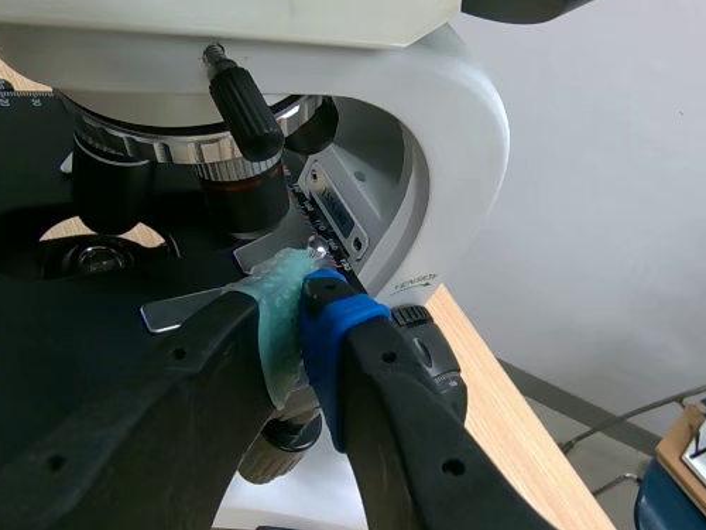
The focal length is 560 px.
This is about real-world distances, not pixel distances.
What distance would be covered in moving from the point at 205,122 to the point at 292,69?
0.02 metres

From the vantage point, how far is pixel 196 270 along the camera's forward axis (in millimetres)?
179

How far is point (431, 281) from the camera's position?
241mm

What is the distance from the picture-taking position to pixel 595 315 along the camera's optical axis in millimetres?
1326

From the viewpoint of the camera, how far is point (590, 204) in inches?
45.41

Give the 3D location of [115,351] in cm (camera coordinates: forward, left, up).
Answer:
(15.1, 6.5, -2.4)

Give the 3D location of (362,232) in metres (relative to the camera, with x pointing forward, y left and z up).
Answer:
(0.222, -0.004, 0.013)

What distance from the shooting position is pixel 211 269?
18.2 centimetres

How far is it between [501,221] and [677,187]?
347mm

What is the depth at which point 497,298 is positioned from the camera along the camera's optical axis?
1350mm

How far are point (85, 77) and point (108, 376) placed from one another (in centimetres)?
7.8

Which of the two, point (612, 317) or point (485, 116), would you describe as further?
point (612, 317)

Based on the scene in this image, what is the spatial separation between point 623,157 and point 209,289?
109.3 cm

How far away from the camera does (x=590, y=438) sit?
1.51 m

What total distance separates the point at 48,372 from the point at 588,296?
1318 millimetres

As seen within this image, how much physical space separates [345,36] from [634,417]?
5.263 ft

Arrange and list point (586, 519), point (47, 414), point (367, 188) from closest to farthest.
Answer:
point (47, 414)
point (367, 188)
point (586, 519)

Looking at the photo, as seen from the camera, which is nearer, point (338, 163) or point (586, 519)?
point (338, 163)

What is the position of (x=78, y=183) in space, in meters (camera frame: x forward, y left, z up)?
(0.156, 0.078, 0.023)

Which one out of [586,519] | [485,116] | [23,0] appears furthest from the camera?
[586,519]

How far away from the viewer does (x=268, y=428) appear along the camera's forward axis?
0.20m

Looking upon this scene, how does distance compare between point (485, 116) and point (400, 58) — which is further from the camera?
point (485, 116)

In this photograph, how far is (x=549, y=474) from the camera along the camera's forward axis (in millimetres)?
431
